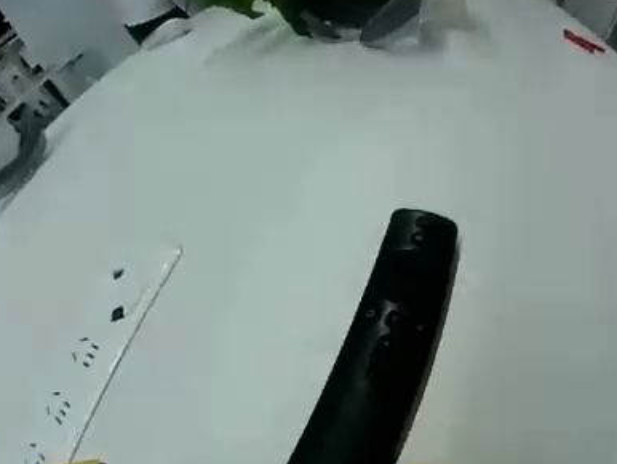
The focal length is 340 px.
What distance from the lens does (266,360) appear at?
0.527 ft

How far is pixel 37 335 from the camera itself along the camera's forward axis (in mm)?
201

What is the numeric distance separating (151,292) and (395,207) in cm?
16.9

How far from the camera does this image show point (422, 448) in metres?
0.121

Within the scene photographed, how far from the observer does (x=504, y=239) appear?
7.19 inches

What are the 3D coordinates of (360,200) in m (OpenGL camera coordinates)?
(0.034, 0.021, -0.220)

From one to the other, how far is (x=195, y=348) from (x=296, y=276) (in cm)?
7.0

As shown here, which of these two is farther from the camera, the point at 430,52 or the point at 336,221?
the point at 430,52

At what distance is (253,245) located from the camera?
0.212 m

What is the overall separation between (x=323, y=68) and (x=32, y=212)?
1.338 ft

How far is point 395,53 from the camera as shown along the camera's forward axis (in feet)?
1.219

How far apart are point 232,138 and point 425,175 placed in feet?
0.568

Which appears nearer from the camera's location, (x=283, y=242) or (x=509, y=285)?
(x=509, y=285)

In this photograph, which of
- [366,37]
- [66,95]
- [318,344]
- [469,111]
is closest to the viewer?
[318,344]

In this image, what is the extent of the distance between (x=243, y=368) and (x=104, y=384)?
0.095 meters

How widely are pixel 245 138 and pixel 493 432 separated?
0.933ft

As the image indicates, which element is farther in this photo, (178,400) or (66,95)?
(66,95)

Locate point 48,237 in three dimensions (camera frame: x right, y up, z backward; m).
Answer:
(-0.273, 0.008, -0.284)

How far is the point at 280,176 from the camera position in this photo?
25.0 centimetres

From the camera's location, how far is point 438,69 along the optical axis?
1.087ft

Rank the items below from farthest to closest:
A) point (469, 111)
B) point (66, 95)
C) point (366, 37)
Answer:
point (66, 95), point (366, 37), point (469, 111)

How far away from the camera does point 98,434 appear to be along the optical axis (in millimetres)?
143

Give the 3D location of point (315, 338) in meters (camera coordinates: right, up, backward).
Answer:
(0.004, -0.053, -0.164)
